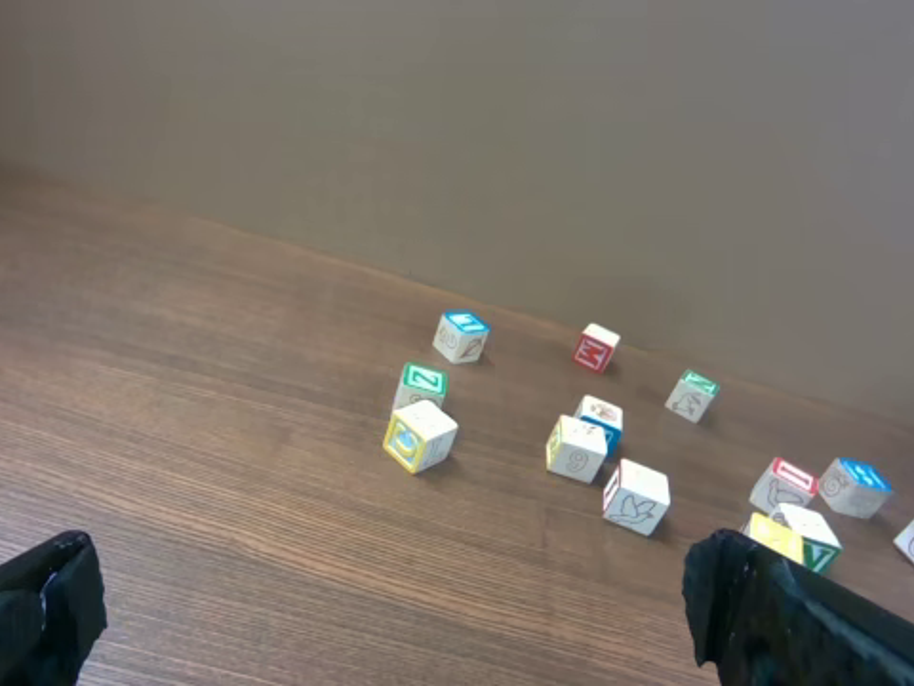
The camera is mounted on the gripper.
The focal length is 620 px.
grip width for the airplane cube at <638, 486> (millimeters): 35
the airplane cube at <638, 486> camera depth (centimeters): 37.5
